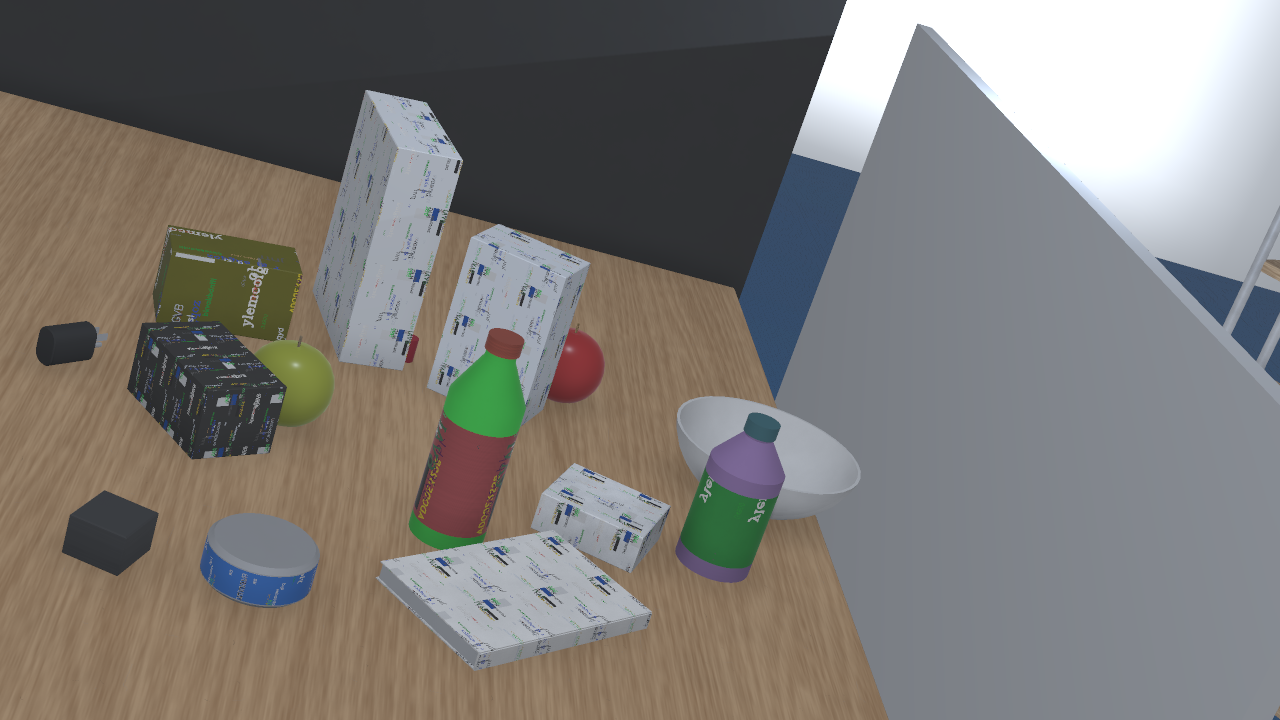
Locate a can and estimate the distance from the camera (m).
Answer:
(259,560), 1.338 m

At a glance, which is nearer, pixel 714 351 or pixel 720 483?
pixel 720 483

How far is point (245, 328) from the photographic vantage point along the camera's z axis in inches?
69.17

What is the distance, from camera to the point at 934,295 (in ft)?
6.402

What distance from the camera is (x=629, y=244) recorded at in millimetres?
2316

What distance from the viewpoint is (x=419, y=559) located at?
144.9cm

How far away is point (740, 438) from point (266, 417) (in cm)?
40.8

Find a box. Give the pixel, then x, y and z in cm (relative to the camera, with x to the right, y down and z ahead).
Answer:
(227, 283), at (-39.3, -7.3, 173.1)

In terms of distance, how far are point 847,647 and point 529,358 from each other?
0.415 meters

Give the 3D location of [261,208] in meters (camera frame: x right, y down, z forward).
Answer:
(-0.435, -0.174, 2.086)

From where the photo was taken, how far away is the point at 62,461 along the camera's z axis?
1.447 metres

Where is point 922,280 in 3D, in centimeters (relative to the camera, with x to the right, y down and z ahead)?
(31.1, -8.8, 200.0)

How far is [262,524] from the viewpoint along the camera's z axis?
138.6 cm

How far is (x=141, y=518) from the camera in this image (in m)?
1.342

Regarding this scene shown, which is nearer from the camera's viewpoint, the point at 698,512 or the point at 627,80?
the point at 698,512

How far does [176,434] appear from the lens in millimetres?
1529

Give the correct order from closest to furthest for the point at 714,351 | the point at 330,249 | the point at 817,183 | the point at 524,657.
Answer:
1. the point at 524,657
2. the point at 330,249
3. the point at 714,351
4. the point at 817,183

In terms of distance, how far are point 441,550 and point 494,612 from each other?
8.8cm

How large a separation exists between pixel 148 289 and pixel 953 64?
3.056ft
